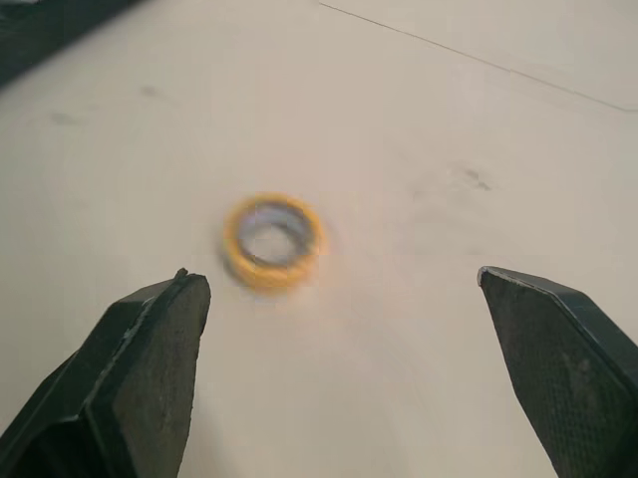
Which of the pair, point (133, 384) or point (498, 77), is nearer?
point (133, 384)

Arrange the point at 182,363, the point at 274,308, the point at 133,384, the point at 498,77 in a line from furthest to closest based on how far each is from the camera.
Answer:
the point at 498,77
the point at 274,308
the point at 182,363
the point at 133,384

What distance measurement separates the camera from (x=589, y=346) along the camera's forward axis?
61 millimetres

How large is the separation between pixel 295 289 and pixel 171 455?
0.380ft

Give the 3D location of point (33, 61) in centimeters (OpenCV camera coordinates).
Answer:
(-17.3, -10.8, 23.6)

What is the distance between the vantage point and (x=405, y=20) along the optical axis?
304 millimetres

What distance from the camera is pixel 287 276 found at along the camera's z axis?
182 millimetres

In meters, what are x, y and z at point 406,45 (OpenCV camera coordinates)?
(0.065, -0.144, 0.289)

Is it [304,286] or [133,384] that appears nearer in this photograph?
[133,384]

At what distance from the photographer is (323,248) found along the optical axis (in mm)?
197

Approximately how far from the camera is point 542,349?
0.073 meters

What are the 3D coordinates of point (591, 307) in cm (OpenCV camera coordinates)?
(4.8, 1.2, 6.8)

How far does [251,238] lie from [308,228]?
2.9 cm

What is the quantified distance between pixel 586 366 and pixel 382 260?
0.136m

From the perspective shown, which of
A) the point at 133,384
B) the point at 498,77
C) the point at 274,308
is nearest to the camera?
the point at 133,384

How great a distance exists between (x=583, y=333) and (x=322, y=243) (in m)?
0.142

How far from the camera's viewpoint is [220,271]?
0.602 feet

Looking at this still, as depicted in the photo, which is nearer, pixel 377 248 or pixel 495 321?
pixel 495 321

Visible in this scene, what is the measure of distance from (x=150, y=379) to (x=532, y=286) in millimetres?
73

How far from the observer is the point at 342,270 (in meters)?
0.192

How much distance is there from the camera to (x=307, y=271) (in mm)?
187

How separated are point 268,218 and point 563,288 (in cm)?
14.6

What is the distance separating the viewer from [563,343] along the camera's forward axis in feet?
0.221
